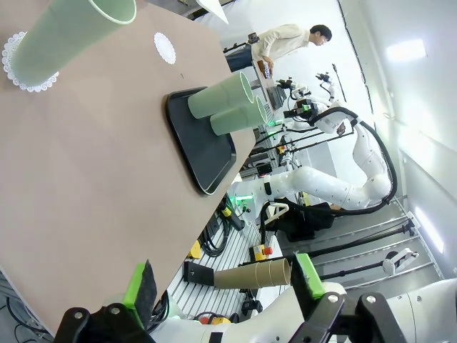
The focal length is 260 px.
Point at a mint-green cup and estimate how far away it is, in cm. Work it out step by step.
Location: (232, 93)
Edge pixels: (215, 84), (224, 111)
Span in pixels = sqrt((224 - 215)^2 + (111 - 84)^2) = 28 px
True span ≈ 7.1 cm
Distance from the camera = focal length * true span / span in pixels = 260 * 7.1 / 28 = 65.9 cm
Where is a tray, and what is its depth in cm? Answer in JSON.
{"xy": [208, 153], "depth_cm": 70.3}
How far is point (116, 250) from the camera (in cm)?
33.2
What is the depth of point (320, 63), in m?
3.283
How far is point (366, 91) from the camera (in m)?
3.457
